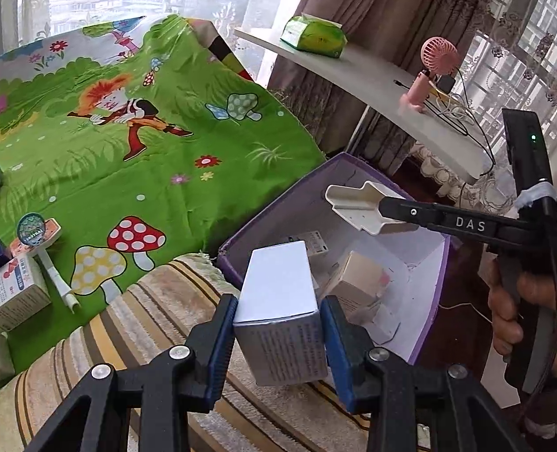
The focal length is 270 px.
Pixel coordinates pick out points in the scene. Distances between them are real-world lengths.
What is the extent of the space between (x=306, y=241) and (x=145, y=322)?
28.3 centimetres

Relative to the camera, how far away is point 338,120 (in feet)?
4.184

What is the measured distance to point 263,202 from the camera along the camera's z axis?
1.094ft

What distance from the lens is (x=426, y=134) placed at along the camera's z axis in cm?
42.9

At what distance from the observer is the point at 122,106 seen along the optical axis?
39.5 centimetres

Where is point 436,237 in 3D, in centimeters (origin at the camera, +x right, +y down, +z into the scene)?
(27.4, 2.0, 41.7)

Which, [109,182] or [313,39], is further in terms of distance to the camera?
[313,39]

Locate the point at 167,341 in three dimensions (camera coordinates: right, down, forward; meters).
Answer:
(-0.066, 0.068, 0.142)

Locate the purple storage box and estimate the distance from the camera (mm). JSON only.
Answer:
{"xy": [428, 322], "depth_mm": 283}

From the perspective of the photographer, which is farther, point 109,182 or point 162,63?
point 162,63

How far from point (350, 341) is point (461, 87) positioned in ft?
3.554

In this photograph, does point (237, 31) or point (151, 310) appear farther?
point (237, 31)

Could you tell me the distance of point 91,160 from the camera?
304 millimetres

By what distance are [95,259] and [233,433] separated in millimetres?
215

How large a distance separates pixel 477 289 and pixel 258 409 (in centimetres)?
153.6

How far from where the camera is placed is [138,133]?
14.16 inches

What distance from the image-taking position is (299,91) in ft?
3.380

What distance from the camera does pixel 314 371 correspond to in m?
0.111

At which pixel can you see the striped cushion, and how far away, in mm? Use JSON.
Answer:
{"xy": [149, 322], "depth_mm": 152}
